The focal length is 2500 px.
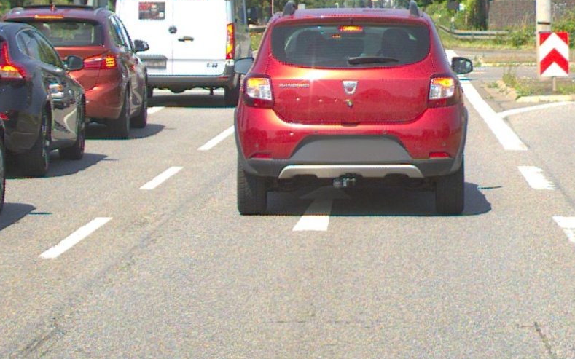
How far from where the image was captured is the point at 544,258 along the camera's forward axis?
15.6m

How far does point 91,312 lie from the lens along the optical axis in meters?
12.9

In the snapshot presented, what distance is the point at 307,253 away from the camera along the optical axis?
1577 centimetres

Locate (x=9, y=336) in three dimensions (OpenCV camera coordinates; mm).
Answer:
(-1297, 730, 11815)

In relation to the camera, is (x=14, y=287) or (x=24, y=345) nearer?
(x=24, y=345)

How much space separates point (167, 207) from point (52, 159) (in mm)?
3780

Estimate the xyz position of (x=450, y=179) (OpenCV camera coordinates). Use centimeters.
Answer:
(120, 0, 1854)

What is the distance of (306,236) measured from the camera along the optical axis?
16888 mm

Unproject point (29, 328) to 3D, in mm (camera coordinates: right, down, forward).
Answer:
(-1236, 708, 12093)

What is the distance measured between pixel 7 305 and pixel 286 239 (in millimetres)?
3955

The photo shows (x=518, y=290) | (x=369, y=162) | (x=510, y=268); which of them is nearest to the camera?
(x=518, y=290)

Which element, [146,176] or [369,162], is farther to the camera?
[146,176]

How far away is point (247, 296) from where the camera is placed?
44.3 feet

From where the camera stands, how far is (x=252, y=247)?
1645cm

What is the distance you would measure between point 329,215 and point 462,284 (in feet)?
15.1

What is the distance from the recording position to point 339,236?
1690 centimetres

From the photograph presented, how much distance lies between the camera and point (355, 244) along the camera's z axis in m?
16.3

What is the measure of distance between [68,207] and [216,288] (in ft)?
18.6

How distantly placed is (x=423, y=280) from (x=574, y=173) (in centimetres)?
917

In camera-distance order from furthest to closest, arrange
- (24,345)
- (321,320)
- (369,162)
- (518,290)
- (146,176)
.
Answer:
(146,176)
(369,162)
(518,290)
(321,320)
(24,345)

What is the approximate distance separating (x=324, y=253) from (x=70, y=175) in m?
7.64

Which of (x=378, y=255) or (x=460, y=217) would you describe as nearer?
(x=378, y=255)

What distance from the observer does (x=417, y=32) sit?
60.5 feet
